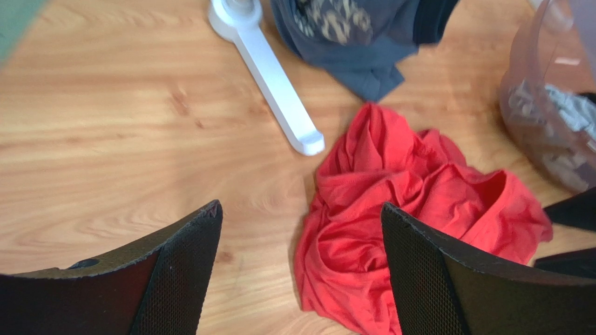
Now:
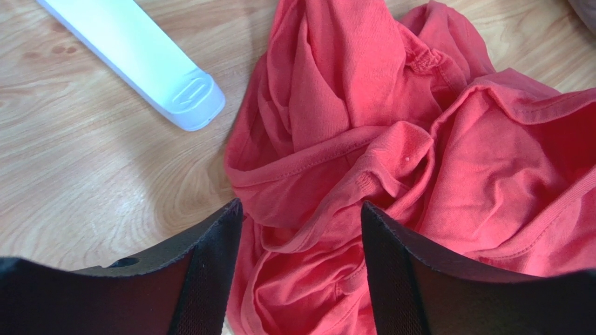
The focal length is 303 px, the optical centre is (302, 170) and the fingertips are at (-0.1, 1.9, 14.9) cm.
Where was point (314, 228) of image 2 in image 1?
[356, 209]
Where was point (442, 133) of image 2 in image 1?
[429, 182]
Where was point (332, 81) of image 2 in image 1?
[377, 148]
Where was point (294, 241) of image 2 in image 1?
[345, 213]
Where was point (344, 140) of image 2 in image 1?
[379, 172]
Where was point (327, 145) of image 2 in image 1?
[370, 172]
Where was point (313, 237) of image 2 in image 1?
[356, 214]
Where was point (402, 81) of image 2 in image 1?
[411, 157]
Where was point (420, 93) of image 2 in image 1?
[421, 165]
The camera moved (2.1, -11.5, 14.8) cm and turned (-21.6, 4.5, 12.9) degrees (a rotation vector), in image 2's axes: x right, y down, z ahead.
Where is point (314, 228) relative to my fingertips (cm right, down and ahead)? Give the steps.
In image 1: (356, 209)
Lens distortion: small
Corrected for the turn = (356, 209) rotated by (21.6, -4.5, -12.9) degrees = (327, 83)
Disparity in y = 83 − 228 = -145 px
Pixels from centre = 83 − 170 = -87 px
Depth = (focal length × move down − pixels from centre × move ahead) ÷ disparity = (303 × (-11.5) − (-87) × 14.8) ÷ (-145) = (-3484.5 − (-1287.6)) ÷ (-145) = -2196.9 ÷ (-145) = 15.2 cm
Right of the camera = (x − centre x) × depth ÷ focal length = (314 − 302) × 15.2 ÷ 303 = 0.6 cm
Down from the camera = (y − centre y) × depth ÷ focal length = (228 − 170) × 15.2 ÷ 303 = 2.9 cm
From the fingertips = (right, down, depth) − fingertips = (0.6, 2.9, 15.2) − (-0.1, 1.9, 14.9) = (0.7, 1.0, 0.3) cm
Between the fingers? yes
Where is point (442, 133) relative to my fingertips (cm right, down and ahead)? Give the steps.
In image 1: (429, 182)
Lens distortion: small
Corrected for the turn = (429, 182) rotated by (21.6, -4.5, -12.9) degrees = (396, 38)
Disparity in y = 38 − 133 = -95 px
Pixels from centre = 38 − 170 = -132 px
Depth = (focal length × move down − pixels from centre × move ahead) ÷ disparity = (303 × (-11.5) − (-132) × 14.8) ÷ (-95) = (-3484.5 − (-1953.6)) ÷ (-95) = -1530.9 ÷ (-95) = 16.1 cm
Right of the camera = (x − centre x) × depth ÷ focal length = (442 − 302) × 16.1 ÷ 303 = 7.4 cm
Down from the camera = (y − centre y) × depth ÷ focal length = (133 − 170) × 16.1 ÷ 303 = -2.0 cm
From the fingertips = (right, down, depth) − fingertips = (7.4, -2.0, 16.1) − (-0.1, 1.9, 14.9) = (7.5, -3.9, 1.2) cm
Between the fingers? no
